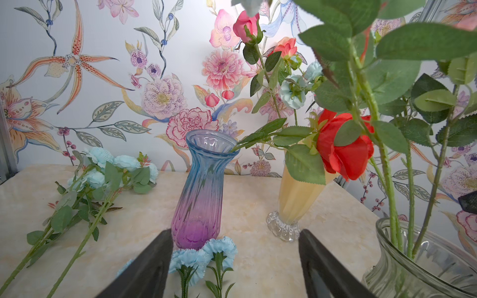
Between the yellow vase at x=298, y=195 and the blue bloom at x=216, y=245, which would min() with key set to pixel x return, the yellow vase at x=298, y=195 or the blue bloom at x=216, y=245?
the blue bloom
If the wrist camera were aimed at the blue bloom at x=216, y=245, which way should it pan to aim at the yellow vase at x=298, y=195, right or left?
right
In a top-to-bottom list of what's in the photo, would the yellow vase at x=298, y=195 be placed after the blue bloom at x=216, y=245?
no
